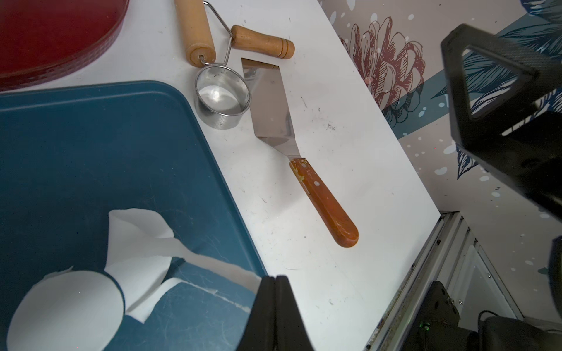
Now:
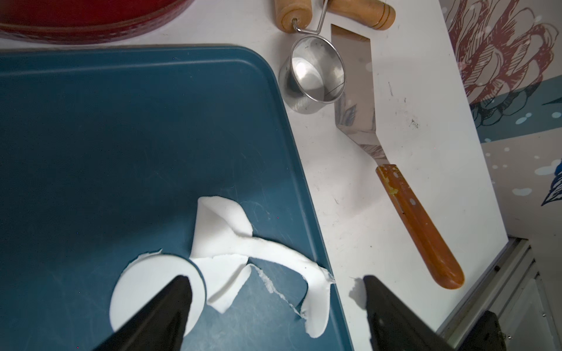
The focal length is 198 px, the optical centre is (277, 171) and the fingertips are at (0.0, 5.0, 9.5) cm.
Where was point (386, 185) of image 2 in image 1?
[296, 175]
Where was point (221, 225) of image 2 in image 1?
[137, 233]
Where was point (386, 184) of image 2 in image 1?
[296, 173]
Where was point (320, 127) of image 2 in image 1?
[239, 139]
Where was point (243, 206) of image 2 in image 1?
[163, 214]
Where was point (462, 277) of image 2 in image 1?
[356, 234]
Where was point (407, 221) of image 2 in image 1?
[313, 200]
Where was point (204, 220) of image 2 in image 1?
[117, 231]
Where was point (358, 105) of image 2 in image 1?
[274, 117]
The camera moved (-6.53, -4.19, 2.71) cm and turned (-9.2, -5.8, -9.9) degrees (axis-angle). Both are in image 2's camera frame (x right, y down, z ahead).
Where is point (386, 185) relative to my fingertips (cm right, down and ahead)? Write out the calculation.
Match in image 1: (296, 175)
Lens distortion: small
Without the rotation = (296, 175) rotated by (9.2, 5.8, 9.9) degrees = (318, 148)
Disparity in x = 318 - 386 = -68 px
Pixels from centre = 318 - 277 = 41 px
Depth = (focal length * move right - pixels from centre * move ahead) / disparity = (198 * (-6.53) - 41 * 2.71) / (-68) = (-1292.94 - 111.11) / (-68) = -1404.05 / (-68) = 20.6 cm
Right of the camera = (x - centre x) * depth / focal length = (386 - 277) * 20.6 / 198 = 11.3 cm
Down from the camera = (y - centre y) * depth / focal length = (185 - 171) * 20.6 / 198 = 1.5 cm
Offset = (right, down, depth) - fingertips = (11.3, 1.5, 20.6) - (0.0, 5.0, 9.5) = (11.3, -3.5, 11.1) cm
If I closed now, would that point be between the fingertips? no
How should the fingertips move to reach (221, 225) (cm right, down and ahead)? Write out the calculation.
Match in image 1: (137, 233)
Lens distortion: small
Without the rotation = (137, 233) rotated by (9.2, 5.8, 9.9) degrees = (163, 176)
Disparity in x = 163 - 221 = -58 px
Pixels from centre = 163 - 277 = -114 px
Depth = (focal length * move right - pixels from centre * move ahead) / disparity = (198 * (-6.53) - (-114) * 2.71) / (-58) = (-1292.94 - (-308.94)) / (-58) = -984 / (-58) = 17.0 cm
Right of the camera ≈ -4.8 cm
Down from the camera ≈ 4.4 cm
Offset = (right, down, depth) - fingertips = (-4.8, 4.4, 17.0) - (0.0, 5.0, 9.5) = (-4.8, -0.6, 7.5) cm
If I closed now, would that point be between the fingertips? no
